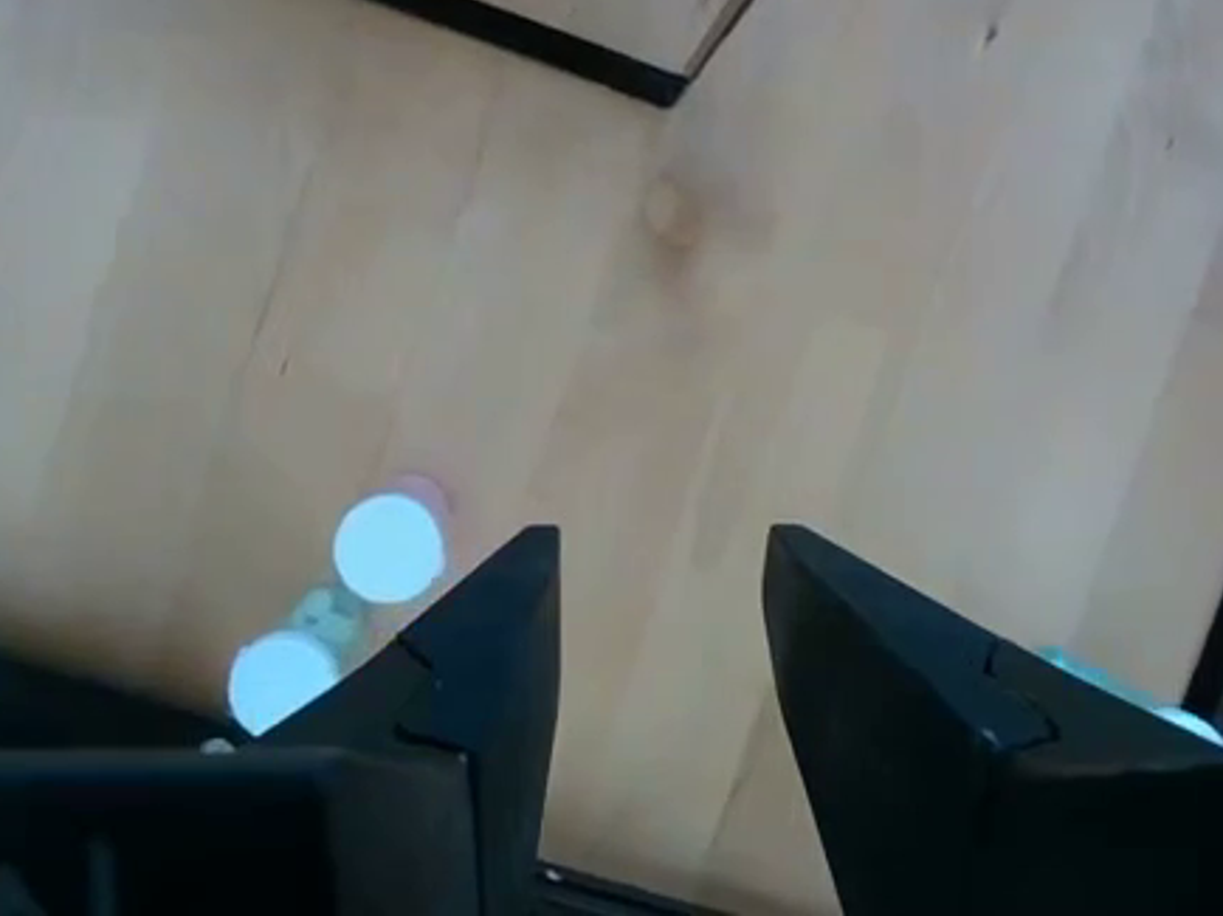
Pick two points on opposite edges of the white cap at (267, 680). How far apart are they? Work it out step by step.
True span ≈ 2.7 cm
Edges: (230, 706), (321, 645)
Span in the image = sqrt((321 - 230)^2 + (706 - 645)^2) = 110 px
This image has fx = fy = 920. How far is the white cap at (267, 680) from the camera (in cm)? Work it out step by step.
Distance = focal length * true span / span in the image = 920 * 2.7 / 110 = 22.6 cm
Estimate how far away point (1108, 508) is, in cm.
30.3
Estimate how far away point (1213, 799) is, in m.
0.039
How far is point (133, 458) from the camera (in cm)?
27.6
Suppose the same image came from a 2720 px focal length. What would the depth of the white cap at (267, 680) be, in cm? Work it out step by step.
Distance = focal length * true span / span in the image = 2720 * 2.7 / 110 = 66.8 cm
